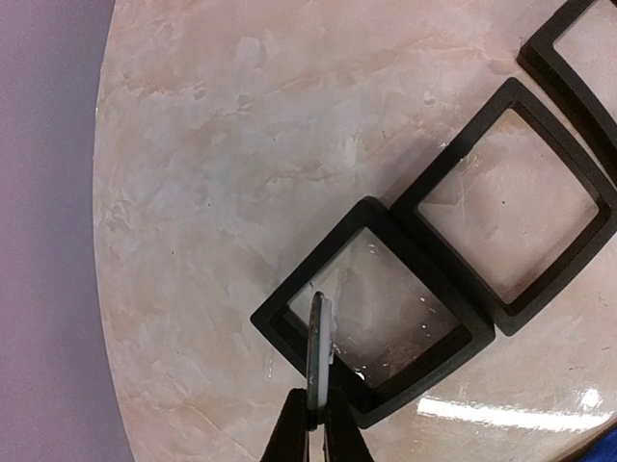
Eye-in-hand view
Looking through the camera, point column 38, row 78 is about 16.8 cm away.
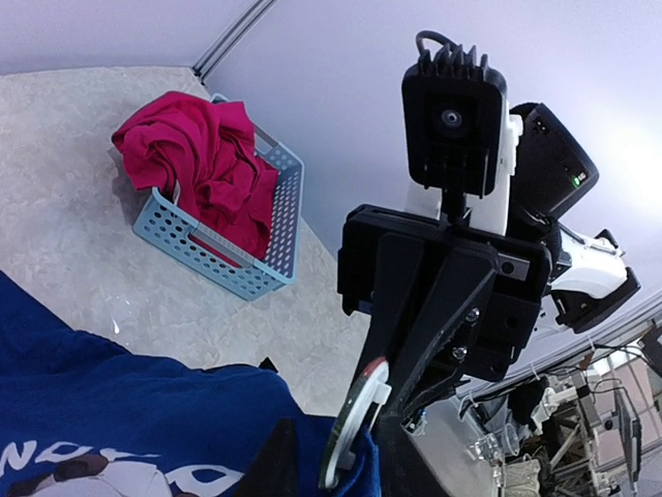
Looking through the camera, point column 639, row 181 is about 50.9 cm away.
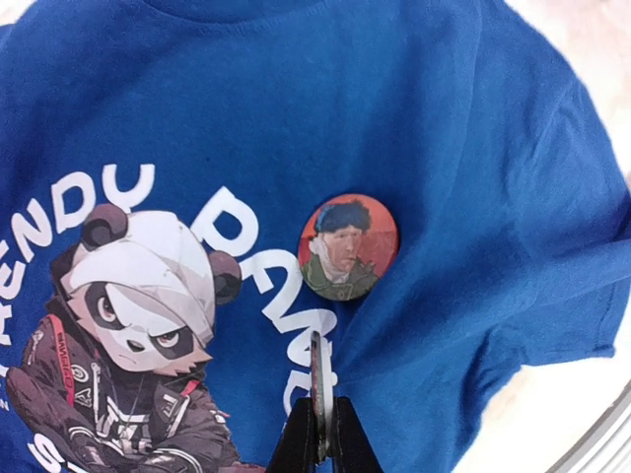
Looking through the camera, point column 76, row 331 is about 13.8 cm away.
